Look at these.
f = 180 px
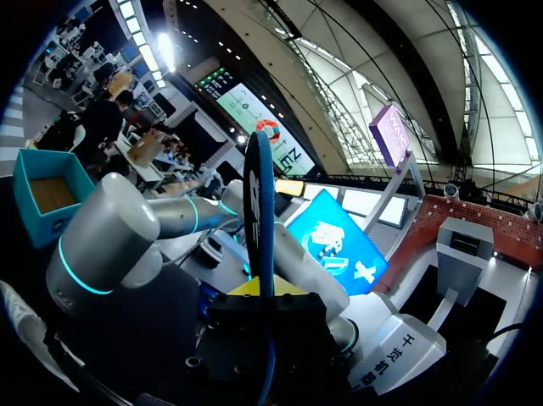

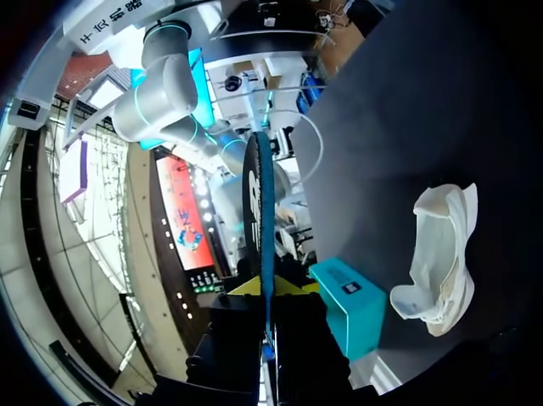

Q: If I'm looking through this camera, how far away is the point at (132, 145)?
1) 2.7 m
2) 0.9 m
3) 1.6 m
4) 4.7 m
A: 4
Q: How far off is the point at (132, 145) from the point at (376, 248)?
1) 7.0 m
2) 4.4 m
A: 1
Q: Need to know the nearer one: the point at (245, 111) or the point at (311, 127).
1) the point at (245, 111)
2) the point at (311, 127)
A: 2
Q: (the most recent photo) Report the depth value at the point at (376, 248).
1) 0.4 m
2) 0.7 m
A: 1
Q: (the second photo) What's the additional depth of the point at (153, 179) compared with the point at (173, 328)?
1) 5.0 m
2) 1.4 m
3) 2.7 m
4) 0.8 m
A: 2
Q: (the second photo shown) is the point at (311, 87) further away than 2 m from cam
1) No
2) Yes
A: 1
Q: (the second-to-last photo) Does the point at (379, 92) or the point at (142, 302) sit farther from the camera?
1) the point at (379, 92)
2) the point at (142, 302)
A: 1
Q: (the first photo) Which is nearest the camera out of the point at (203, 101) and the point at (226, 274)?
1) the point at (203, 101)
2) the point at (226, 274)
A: 2
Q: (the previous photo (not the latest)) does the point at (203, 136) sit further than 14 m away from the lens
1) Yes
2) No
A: 2
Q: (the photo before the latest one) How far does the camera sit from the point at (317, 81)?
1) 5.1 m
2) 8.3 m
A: 1
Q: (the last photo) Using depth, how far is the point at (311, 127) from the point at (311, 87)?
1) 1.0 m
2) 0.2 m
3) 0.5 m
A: 1
